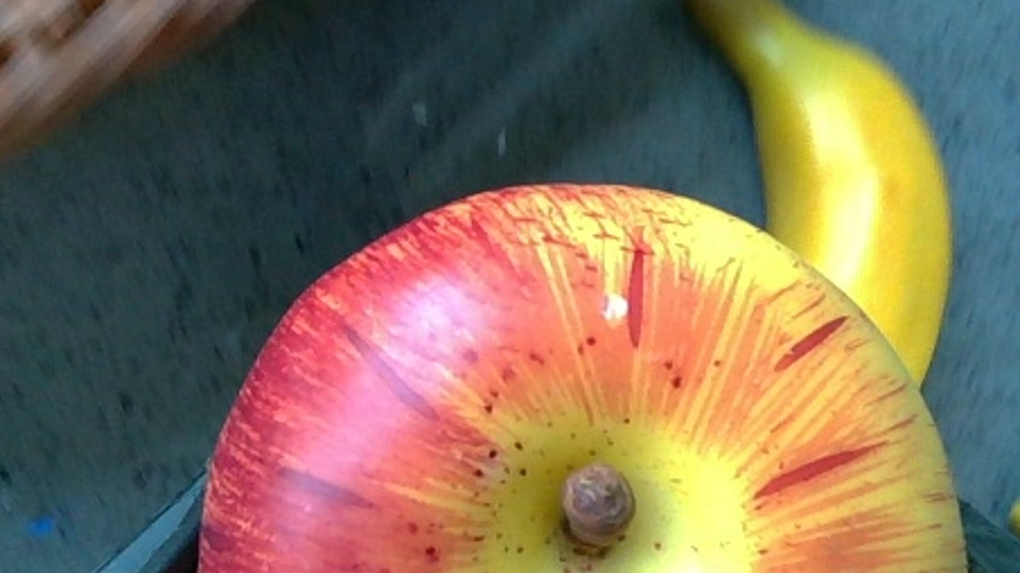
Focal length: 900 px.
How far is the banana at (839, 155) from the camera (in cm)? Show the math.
Real span ~ 9.8 cm
Opposite edges: (786, 7), (921, 380)
Apparent span = sqrt((921 - 786)**2 + (380 - 7)**2) = 397 px
Distance from the camera = focal length * real span / apparent span = 900 * 9.8 / 397 = 22.2 cm
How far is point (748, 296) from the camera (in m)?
0.07
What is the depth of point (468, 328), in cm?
7.1
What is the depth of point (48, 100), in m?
0.12
